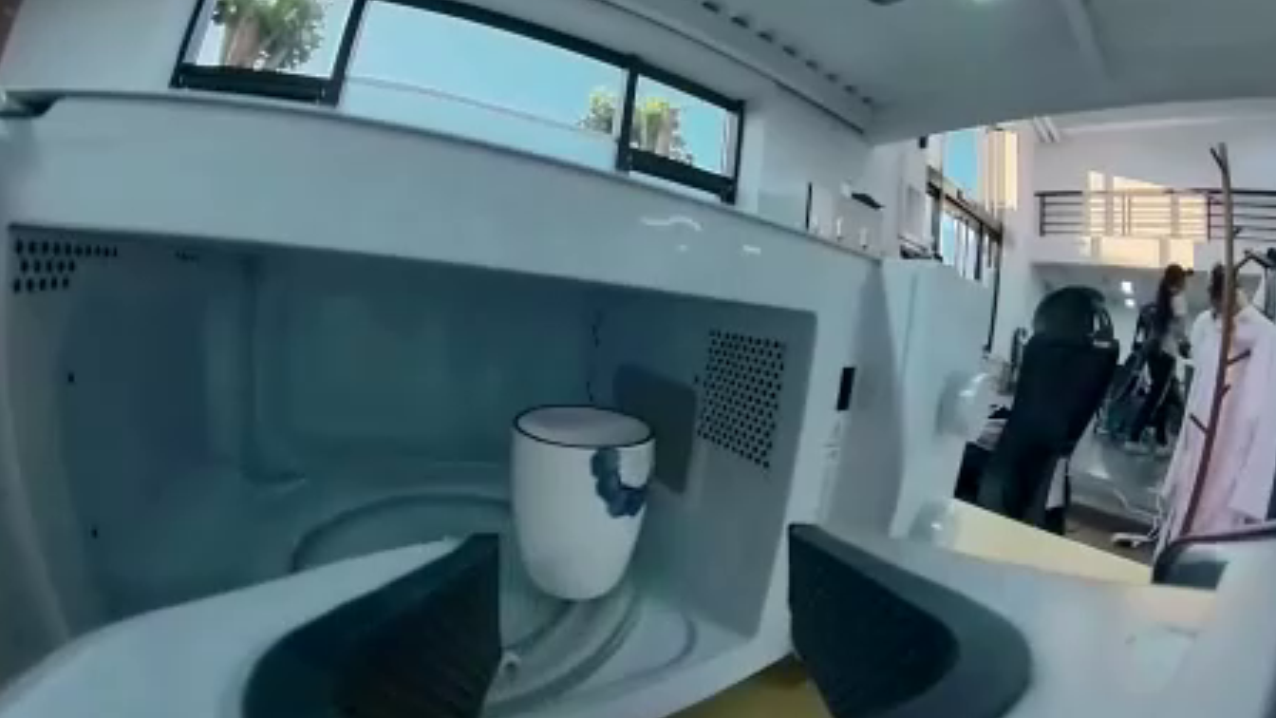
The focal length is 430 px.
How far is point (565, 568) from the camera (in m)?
0.20
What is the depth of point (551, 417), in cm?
23.1
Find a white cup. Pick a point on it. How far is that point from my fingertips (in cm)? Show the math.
Where the fingertips would meet: pixel (658, 530), depth ≈ 11.0 cm
White cup: pixel (576, 500), depth ≈ 19.4 cm
Ahead = object depth - fingertip depth = 19.4 - 11.0 = 8.4 cm
Right of the fingertips ≈ -3.2 cm
Down from the fingertips ≈ 2.5 cm
Distance = sqrt(ahead^2 + right^2 + down^2) = sqrt(8.4^2 + (-3.2)^2 + 2.5^2) = 9.3 cm
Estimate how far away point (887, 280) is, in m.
0.20
